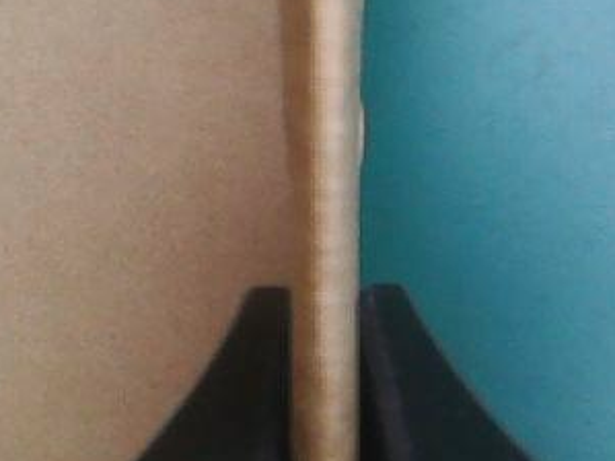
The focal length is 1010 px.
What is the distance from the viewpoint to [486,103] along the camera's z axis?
237 millimetres

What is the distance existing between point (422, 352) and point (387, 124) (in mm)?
142

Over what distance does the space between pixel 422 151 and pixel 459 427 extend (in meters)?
0.155

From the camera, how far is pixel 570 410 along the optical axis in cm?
24.3

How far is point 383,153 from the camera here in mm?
241

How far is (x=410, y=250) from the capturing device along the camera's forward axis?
24.3 cm

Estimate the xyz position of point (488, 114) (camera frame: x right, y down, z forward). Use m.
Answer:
(0.042, -0.027, 0.237)

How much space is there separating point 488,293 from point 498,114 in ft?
0.137

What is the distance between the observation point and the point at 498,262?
241 millimetres

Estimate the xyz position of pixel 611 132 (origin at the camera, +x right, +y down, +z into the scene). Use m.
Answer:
(0.070, -0.022, 0.233)

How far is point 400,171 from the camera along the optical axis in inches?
9.49

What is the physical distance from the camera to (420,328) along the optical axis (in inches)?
4.29

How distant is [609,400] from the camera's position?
0.791 ft

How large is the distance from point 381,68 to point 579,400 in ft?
0.291

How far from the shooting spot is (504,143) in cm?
23.7

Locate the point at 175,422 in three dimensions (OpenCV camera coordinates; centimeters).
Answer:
(-1.1, 1.7, 9.2)
